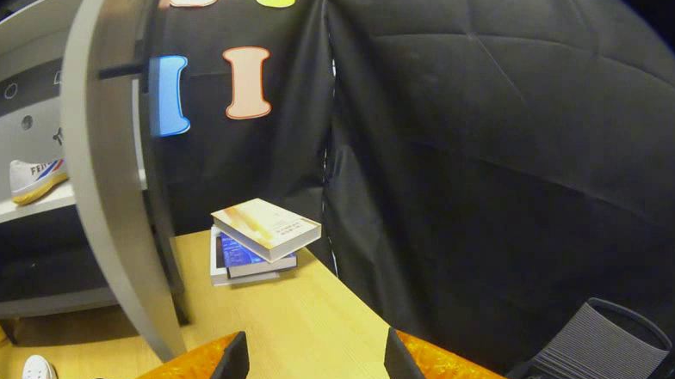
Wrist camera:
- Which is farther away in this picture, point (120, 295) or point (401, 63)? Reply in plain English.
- Between point (401, 63) and point (120, 295), the one that lies farther from the camera is point (401, 63).
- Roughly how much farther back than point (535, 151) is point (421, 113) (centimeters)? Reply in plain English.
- The offset in depth of point (421, 113) relative to point (535, 151) is 23.8 cm.
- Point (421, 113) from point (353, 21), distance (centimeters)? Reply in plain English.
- Point (421, 113) and point (353, 21) are 50.7 cm apart.
